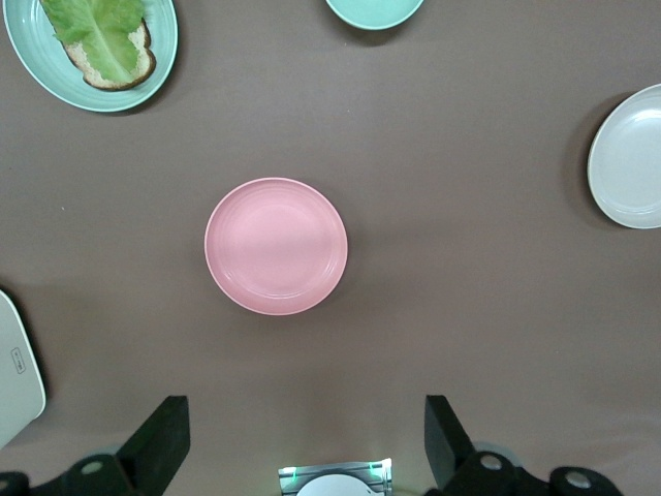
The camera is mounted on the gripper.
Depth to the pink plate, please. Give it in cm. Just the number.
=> 58.3
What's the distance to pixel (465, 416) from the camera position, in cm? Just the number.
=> 67.2
